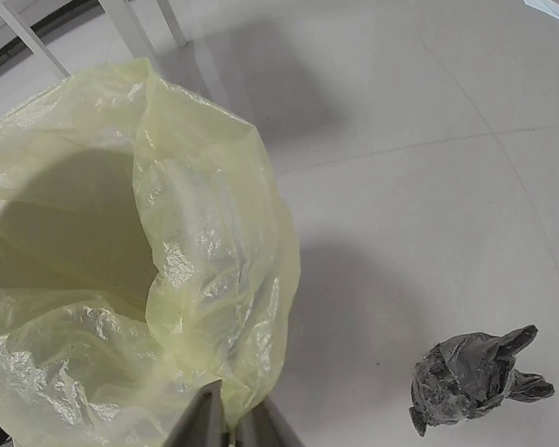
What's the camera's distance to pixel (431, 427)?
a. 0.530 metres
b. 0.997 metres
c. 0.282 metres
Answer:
c
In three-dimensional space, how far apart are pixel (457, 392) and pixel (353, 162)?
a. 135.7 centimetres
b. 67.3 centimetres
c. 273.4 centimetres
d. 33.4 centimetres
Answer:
d
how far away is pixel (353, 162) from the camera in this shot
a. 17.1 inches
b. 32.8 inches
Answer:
a
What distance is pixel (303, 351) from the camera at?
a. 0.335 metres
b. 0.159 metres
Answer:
a
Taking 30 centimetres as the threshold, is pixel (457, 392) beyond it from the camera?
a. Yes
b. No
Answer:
b
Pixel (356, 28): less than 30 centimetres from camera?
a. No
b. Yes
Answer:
a
